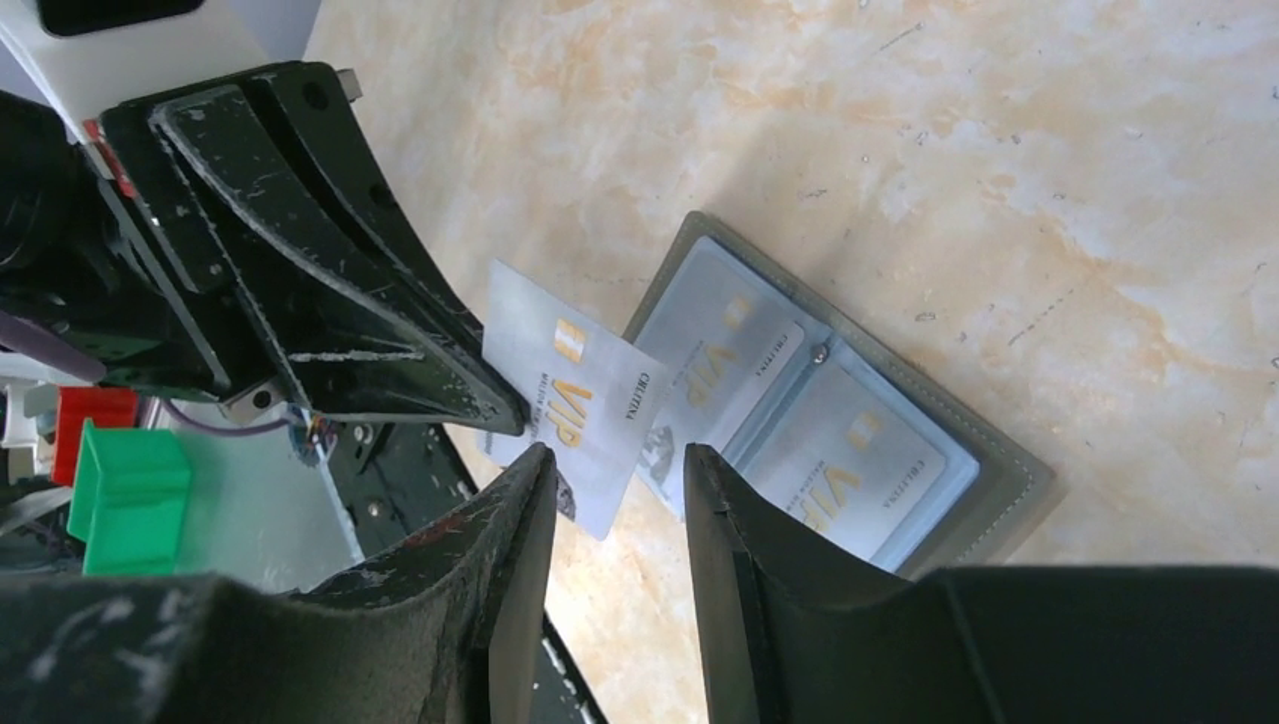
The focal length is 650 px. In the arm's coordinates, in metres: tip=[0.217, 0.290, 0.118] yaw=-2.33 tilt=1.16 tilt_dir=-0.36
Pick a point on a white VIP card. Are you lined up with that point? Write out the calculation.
White VIP card: pixel (726, 338)
Going straight down, the gripper lands at: (808, 457)
Error right in the image ≈ -0.031 m
Error up in the image ≈ 0.043 m
Image right, in the arm's axes = (cos(yaw), sin(yaw)) = (cos(-2.33), sin(-2.33)) = (-0.688, -0.725)
Image up, in the arm's axes = (-sin(yaw), cos(yaw)) = (0.725, -0.688)
Move = error right × image right + error up × image up = -0.031 × (-0.688, -0.725) + 0.043 × (0.725, -0.688) = (0.053, -0.007) m
Goal = tip + move = (0.217, 0.290) + (0.053, -0.007) = (0.270, 0.283) m
Distance to move = √(0.053² + (-0.007)²) = 0.053 m
Lined up (within 0.02 m)? 0.053 ≥ 0.02, so no
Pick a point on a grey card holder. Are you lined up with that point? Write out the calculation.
Grey card holder: pixel (975, 474)
Going straight down, the gripper lands at: (808, 457)
Error right in the image ≈ 0.054 m
Error up in the image ≈ -0.004 m
Image right, in the arm's axes = (cos(yaw), sin(yaw)) = (cos(-2.33), sin(-2.33)) = (-0.688, -0.725)
Image up, in the arm's axes = (-sin(yaw), cos(yaw)) = (0.725, -0.688)
Move = error right × image right + error up × image up = 0.054 × (-0.688, -0.725) + (-0.004) × (0.725, -0.688) = (-0.040, -0.036) m
Goal = tip + move = (0.217, 0.290) + (-0.040, -0.036) = (0.177, 0.254) m
Distance to move = √((-0.040)² + (-0.036)²) = 0.054 m
Lined up (within 0.02 m)? 0.054 ≥ 0.02, so no
